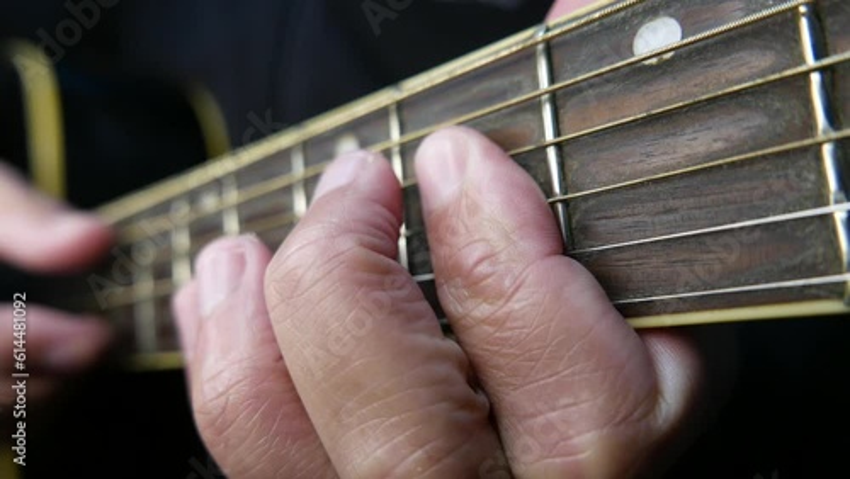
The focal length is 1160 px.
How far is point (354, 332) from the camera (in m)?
0.189
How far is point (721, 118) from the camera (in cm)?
16.9
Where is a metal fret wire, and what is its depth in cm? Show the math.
Position in the image: (553, 135)
Edges: (541, 29), (565, 250)
Apparent size = sqrt((565 - 541)^2 + (250 - 29)^2) = 222 px
Actual size ≈ 3.6 cm
Depth = focal length * actual size / apparent size = 1160 * 3.6 / 222 = 18.8 cm
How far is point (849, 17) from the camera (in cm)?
15.7
